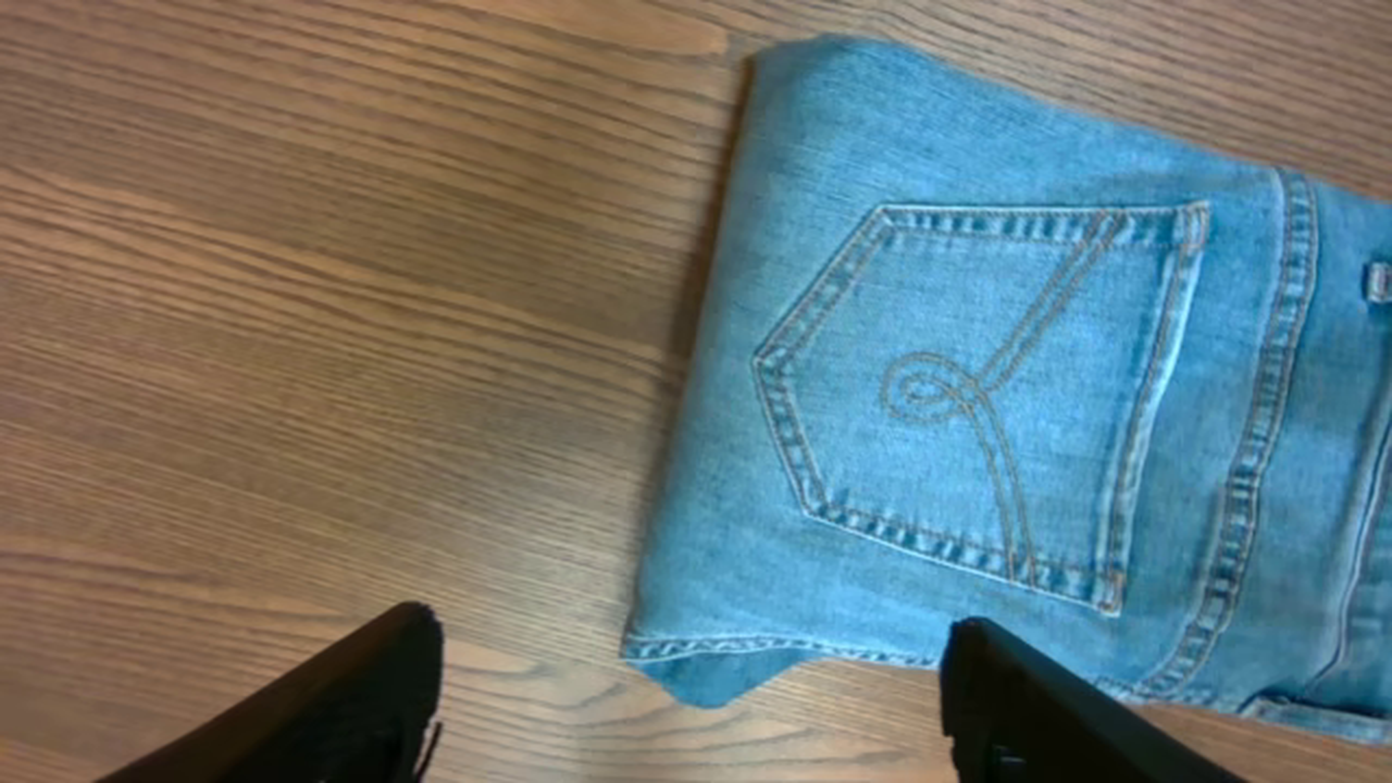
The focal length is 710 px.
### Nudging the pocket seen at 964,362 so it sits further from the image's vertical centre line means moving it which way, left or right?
right

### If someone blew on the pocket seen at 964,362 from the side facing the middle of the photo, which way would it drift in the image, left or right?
right

